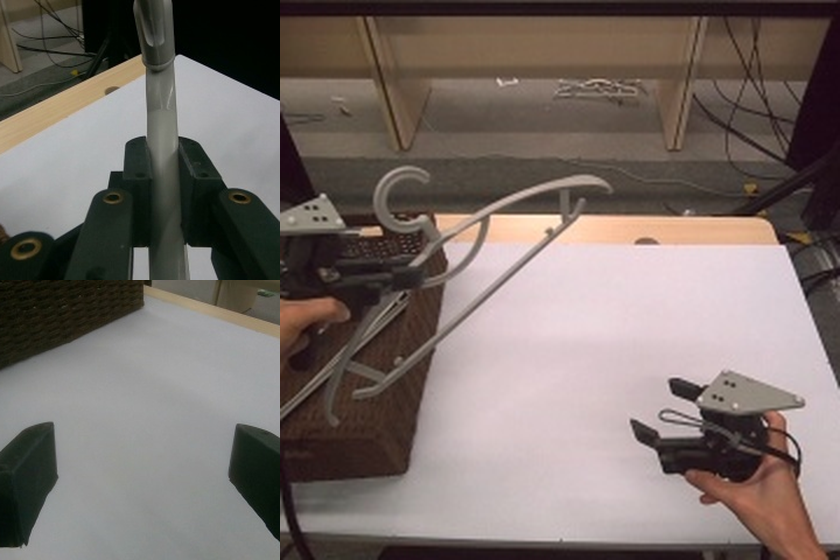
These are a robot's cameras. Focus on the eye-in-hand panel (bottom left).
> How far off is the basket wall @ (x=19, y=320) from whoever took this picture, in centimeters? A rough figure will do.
approximately 33 cm
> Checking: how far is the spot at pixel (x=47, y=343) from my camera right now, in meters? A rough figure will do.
approximately 0.38 m
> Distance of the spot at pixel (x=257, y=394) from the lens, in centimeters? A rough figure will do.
approximately 32 cm
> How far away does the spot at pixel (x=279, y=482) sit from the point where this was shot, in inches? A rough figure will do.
approximately 3 in
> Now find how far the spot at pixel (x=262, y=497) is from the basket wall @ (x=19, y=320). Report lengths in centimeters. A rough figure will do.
approximately 36 cm
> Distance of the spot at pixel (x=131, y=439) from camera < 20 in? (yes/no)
yes
